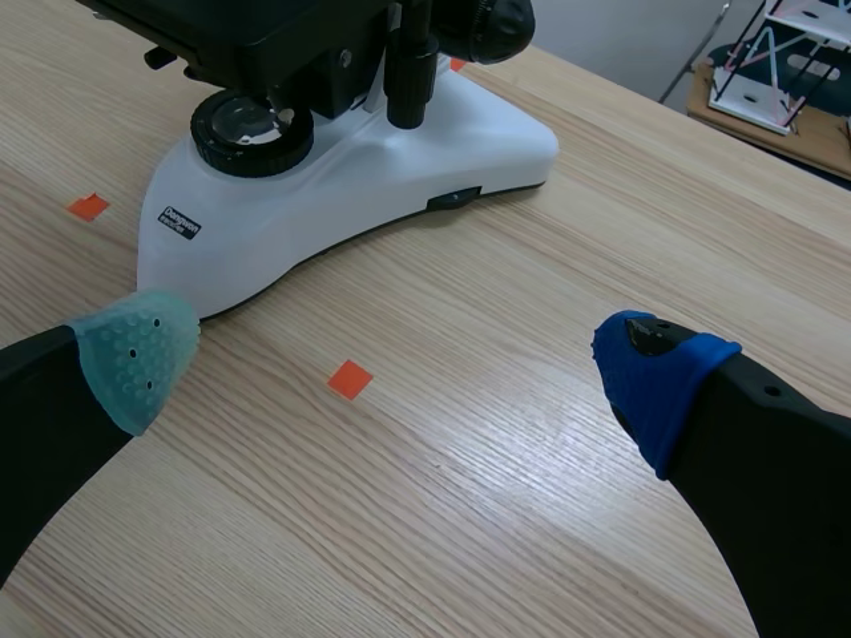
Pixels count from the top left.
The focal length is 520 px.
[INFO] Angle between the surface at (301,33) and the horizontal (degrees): 89
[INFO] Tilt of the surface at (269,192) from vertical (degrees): 53
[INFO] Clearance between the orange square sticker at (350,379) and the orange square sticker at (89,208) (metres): 0.195
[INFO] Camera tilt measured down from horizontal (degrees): 59
